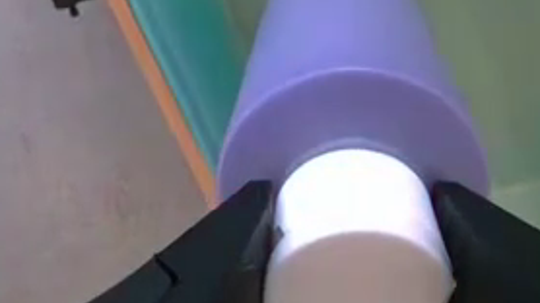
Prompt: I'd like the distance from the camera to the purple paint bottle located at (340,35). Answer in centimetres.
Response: In camera coordinates, the purple paint bottle located at (340,35) has a depth of 11.6 cm.

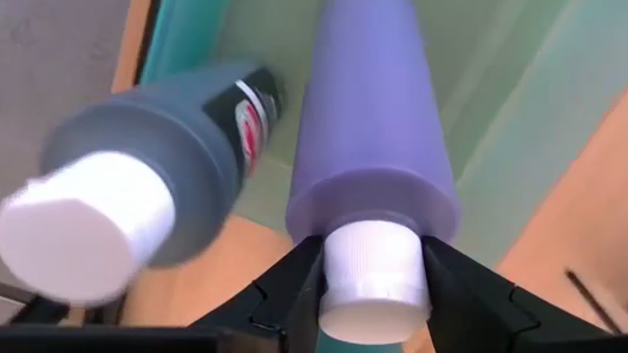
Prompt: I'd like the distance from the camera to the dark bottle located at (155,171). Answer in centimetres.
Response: In camera coordinates, the dark bottle located at (155,171) has a depth of 9.3 cm.

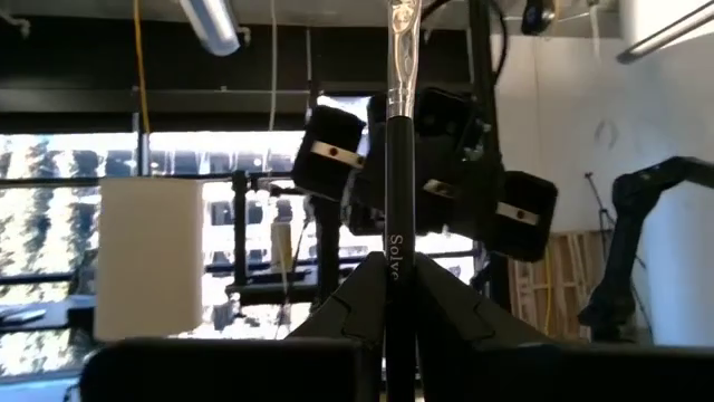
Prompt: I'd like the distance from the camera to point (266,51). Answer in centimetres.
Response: In camera coordinates, point (266,51) has a depth of 337.9 cm.

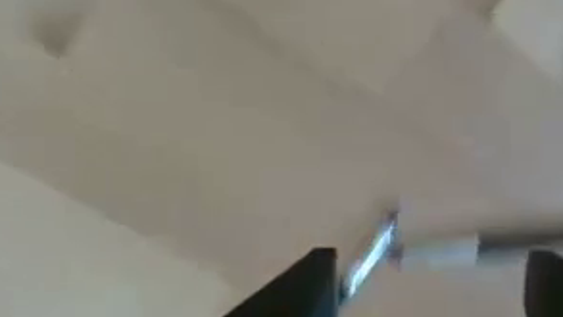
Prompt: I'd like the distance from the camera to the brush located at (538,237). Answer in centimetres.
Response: In camera coordinates, the brush located at (538,237) has a depth of 25.0 cm.

